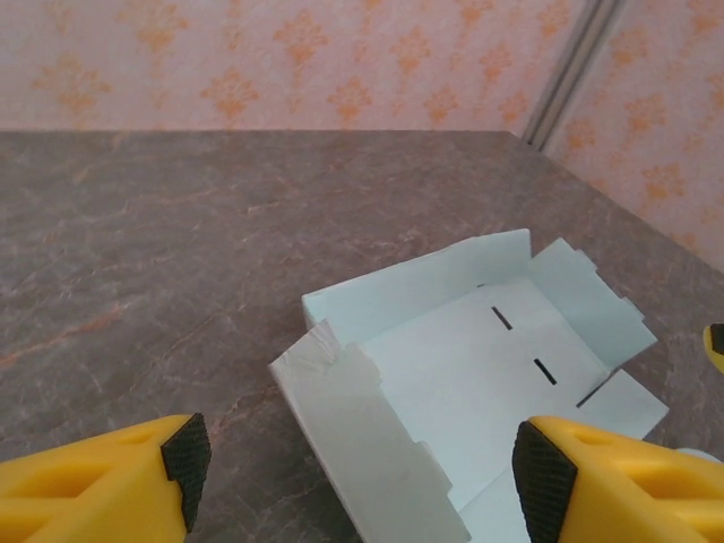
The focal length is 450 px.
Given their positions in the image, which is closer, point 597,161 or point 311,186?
point 311,186

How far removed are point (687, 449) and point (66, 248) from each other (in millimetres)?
412

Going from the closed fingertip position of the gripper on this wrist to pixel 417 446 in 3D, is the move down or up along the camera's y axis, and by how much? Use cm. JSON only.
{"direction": "down", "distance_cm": 2.9}

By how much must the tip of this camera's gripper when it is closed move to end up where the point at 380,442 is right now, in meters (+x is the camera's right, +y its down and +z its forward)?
(0.008, 0.030, 0.074)

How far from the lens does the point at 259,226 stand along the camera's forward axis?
36.0 centimetres

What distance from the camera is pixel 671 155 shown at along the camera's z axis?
0.564m

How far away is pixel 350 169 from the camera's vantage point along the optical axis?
1.561 feet

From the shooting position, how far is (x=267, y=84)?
1.560ft

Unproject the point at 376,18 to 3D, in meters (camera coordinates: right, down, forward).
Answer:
(0.021, -0.278, 0.483)

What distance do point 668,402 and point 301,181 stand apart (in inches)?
13.71

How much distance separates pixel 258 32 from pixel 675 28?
502mm

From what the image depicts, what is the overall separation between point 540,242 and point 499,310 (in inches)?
6.41

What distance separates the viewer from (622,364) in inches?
13.03

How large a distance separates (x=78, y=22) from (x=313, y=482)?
40.6cm

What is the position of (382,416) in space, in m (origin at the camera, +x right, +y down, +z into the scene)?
(0.010, 0.055, 0.170)

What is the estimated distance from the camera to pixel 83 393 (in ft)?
0.724

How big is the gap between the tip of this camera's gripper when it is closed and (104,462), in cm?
4.8

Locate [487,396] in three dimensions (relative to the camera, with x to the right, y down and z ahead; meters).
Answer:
(0.080, 0.076, 0.273)

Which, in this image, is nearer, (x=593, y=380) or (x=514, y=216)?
(x=593, y=380)

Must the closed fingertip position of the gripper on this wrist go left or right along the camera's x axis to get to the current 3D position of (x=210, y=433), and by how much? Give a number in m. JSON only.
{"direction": "left", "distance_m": 0.073}

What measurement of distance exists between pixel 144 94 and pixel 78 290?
0.242m

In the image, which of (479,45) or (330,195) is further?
(479,45)

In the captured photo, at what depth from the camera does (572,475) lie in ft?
0.234

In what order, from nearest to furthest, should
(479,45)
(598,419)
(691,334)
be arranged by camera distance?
1. (598,419)
2. (691,334)
3. (479,45)

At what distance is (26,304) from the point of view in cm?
25.3

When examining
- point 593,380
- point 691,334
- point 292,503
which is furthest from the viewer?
point 691,334

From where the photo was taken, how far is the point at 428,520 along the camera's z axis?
155 millimetres
